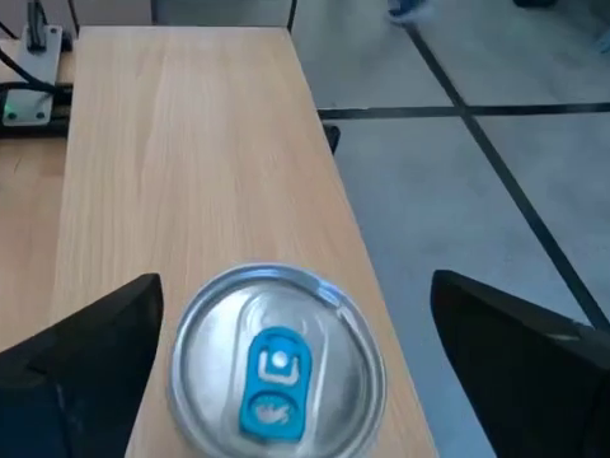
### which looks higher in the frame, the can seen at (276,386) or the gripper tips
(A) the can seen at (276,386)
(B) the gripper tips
(B) the gripper tips

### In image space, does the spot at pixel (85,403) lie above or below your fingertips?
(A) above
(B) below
(B) below

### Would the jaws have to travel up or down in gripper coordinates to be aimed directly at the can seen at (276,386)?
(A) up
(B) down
(B) down

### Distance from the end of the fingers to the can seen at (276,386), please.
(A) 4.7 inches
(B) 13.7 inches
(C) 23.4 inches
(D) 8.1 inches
(A) 4.7 inches

